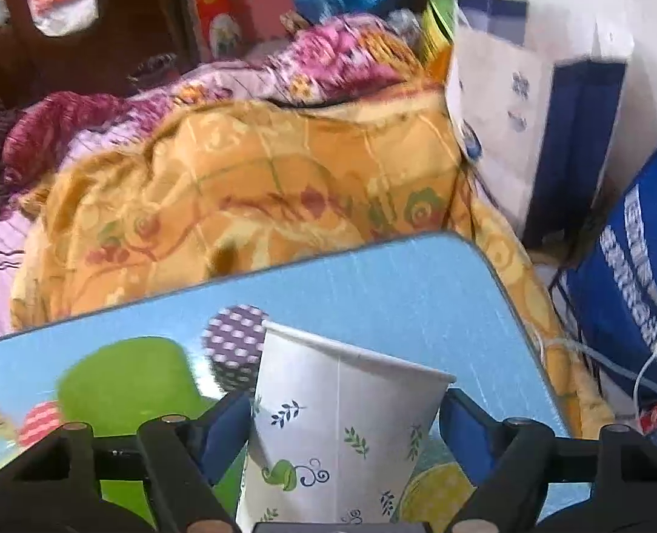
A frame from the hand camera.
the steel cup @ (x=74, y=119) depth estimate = Steel cup not found
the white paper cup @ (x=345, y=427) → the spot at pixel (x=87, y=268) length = 22.3 inches
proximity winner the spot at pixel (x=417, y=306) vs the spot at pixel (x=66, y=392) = The spot at pixel (x=66, y=392)
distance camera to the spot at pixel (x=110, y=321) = 10.6 inches
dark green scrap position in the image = Not in view
